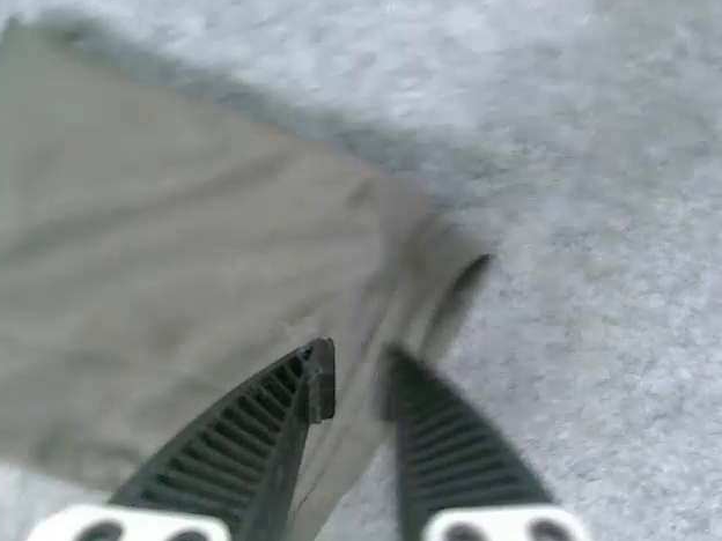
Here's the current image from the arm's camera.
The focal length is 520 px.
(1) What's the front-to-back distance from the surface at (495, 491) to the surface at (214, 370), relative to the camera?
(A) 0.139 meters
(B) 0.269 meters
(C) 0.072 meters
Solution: A
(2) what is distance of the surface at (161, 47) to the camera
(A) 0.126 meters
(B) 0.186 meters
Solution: B
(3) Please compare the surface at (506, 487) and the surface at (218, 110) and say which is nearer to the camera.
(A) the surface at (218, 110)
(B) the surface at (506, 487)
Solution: B
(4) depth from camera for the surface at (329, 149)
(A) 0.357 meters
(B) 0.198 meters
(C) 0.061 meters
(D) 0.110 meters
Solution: B
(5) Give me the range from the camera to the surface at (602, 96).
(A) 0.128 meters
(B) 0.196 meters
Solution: B
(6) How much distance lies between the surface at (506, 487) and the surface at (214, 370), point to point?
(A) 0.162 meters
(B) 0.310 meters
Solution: A
